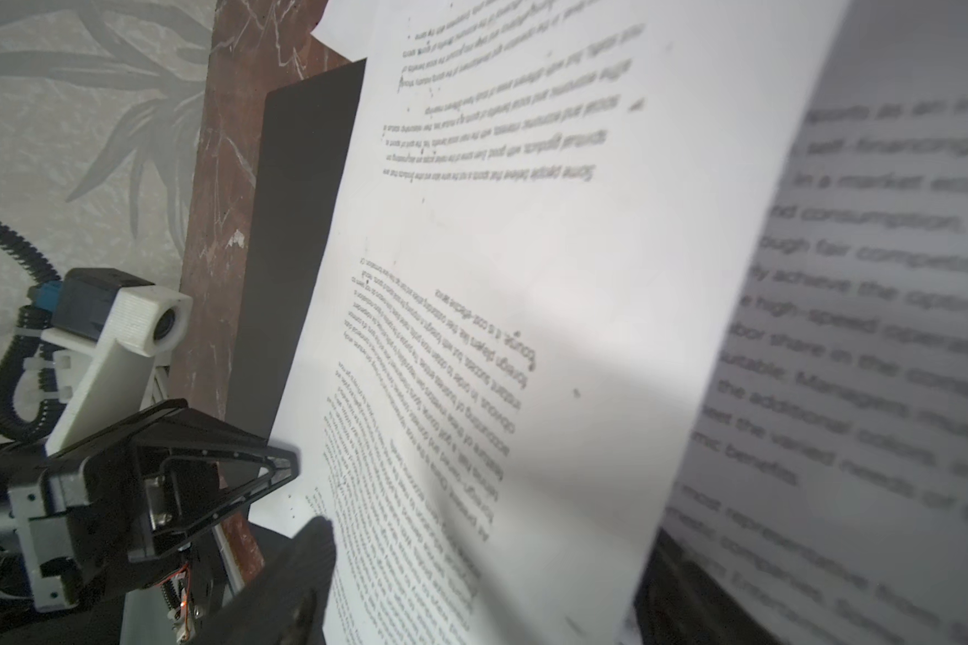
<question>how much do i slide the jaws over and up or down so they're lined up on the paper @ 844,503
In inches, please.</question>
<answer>Shift 2.9 inches right and 1.0 inches up.</answer>
